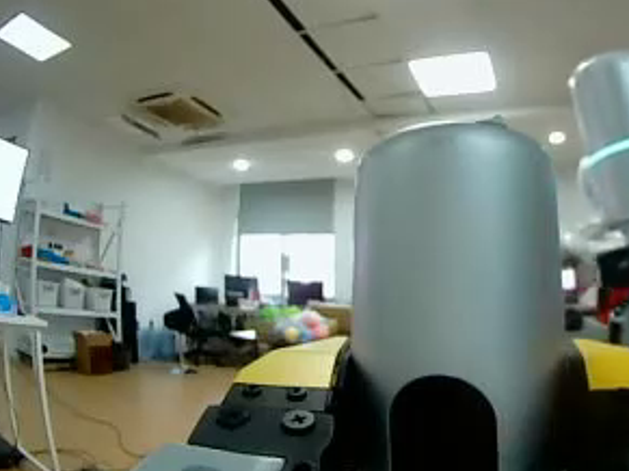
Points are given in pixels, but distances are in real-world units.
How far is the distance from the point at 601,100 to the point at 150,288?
5.811 m

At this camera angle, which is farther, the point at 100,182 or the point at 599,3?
the point at 100,182

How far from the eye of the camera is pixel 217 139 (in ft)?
16.713

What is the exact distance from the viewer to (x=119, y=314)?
468.5 cm

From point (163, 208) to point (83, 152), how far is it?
55.46 inches

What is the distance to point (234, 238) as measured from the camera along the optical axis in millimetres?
6514

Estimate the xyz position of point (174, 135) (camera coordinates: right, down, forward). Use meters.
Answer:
(-1.679, -1.058, 5.086)

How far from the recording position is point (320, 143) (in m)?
4.908

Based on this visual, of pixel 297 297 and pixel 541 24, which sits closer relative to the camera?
pixel 541 24

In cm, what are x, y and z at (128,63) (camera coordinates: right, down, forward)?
(-164.6, -128.8, 344.2)

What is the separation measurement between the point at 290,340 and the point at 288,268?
4060mm

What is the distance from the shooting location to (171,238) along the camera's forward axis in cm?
600.9

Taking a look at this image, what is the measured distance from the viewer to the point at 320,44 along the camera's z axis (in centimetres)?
304.9

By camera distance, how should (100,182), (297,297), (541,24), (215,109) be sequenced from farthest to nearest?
(297,297)
(100,182)
(215,109)
(541,24)

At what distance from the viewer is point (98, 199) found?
497.1 cm

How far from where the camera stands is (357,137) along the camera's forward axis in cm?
462.7

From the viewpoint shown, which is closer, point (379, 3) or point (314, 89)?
point (379, 3)

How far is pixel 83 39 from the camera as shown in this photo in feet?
10.036

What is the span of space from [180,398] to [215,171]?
10.852ft

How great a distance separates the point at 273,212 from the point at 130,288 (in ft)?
7.414

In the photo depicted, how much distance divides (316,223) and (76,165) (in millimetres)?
3191

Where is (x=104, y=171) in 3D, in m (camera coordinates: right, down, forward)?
(-2.558, -0.604, 5.059)

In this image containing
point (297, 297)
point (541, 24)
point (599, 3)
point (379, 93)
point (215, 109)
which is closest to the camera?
point (599, 3)
